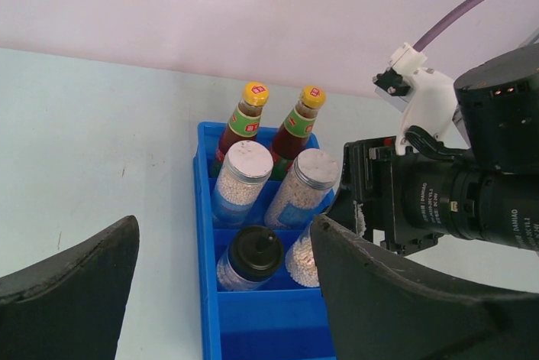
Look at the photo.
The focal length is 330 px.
The gripper needs to line up with the blue tray at (x=266, y=329); what side-to-side move does that take?
Right: 5 centimetres
The gripper needs to line up with the grey-lidded jar at (x=313, y=175); what side-to-side move does that take?
Right: 11 centimetres
Left of the end effector or right of it, where's the black-lidded jar at (x=250, y=261)?
Right
Say the depth of the blue tray at (x=266, y=329).
43 centimetres
